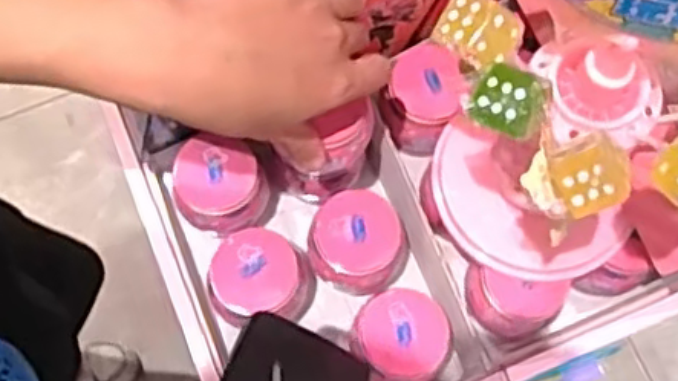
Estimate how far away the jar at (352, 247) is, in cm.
59.0
